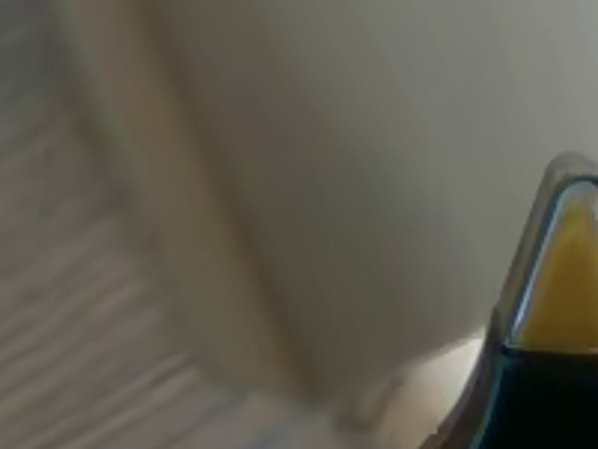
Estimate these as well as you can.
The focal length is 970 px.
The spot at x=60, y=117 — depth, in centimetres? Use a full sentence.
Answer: Along the camera's viewing axis, the spot at x=60, y=117 is 25.5 cm out.
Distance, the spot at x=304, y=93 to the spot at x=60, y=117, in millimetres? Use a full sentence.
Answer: The segment joining the spot at x=304, y=93 and the spot at x=60, y=117 has a length of 108 mm.
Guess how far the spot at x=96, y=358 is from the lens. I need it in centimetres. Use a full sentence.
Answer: The spot at x=96, y=358 sits 25.1 cm from the camera.
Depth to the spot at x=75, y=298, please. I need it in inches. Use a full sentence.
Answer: The spot at x=75, y=298 sits 9.9 in from the camera.
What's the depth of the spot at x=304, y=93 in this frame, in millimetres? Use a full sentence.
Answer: From where the picture was taken, the spot at x=304, y=93 is about 165 mm away.
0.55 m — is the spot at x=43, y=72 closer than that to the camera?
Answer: Yep.
